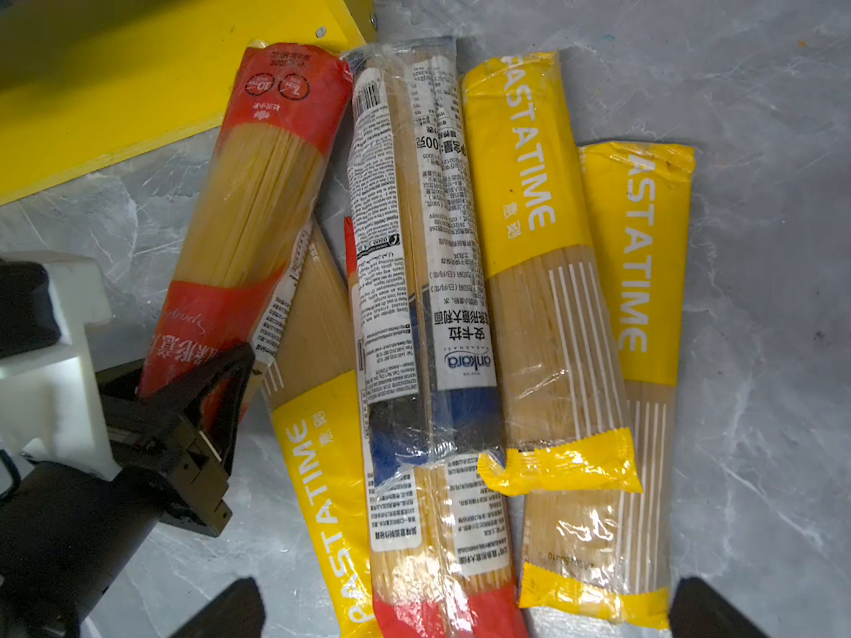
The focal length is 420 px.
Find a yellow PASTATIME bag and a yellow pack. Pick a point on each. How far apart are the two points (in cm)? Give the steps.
Yellow PASTATIME bag: at (559, 377), depth ≈ 22.1 cm
Yellow pack: at (319, 431), depth ≈ 28.1 cm
Offset in the image plane ≈ 15.2 cm
Depth offset = 28.1 − 22.1 = 6.0 cm
Distance = √(offset in the image plane² + depth offset²) = √(15.2² + 6.0²) = 16.3 cm
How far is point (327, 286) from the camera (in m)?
0.305
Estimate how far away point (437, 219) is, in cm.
24.8
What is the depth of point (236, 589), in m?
0.088
